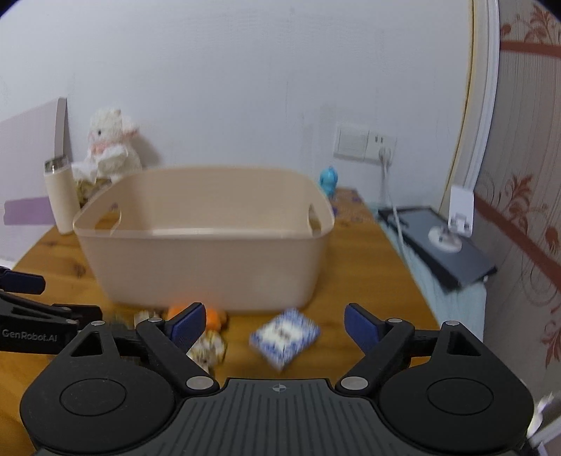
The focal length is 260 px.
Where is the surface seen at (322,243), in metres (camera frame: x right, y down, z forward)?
(0.043, -0.002, 0.251)

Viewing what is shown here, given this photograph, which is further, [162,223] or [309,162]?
[309,162]

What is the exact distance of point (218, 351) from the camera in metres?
0.25

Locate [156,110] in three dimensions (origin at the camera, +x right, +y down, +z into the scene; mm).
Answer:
(-313, -349, 556)

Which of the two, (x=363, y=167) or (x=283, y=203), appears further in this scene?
(x=363, y=167)

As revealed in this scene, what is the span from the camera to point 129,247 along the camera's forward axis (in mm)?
225

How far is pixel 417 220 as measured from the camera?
2.097ft

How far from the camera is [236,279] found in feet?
0.85

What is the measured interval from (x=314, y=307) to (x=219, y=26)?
25.13 inches

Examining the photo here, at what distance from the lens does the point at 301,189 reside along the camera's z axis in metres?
0.40

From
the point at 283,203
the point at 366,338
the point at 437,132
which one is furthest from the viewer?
the point at 437,132

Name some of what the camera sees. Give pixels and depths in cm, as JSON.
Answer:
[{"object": "blue-and-white box", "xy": [284, 337], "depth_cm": 25.4}, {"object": "blue figurine", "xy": [329, 179], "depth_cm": 59.7}, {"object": "white stand", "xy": [445, 238], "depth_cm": 56.2}]

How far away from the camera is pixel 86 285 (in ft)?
1.01

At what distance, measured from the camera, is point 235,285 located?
0.867ft

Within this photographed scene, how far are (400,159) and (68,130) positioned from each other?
988mm

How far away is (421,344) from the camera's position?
3.25 inches

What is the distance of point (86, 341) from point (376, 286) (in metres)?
0.36

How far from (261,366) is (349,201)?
0.48 m
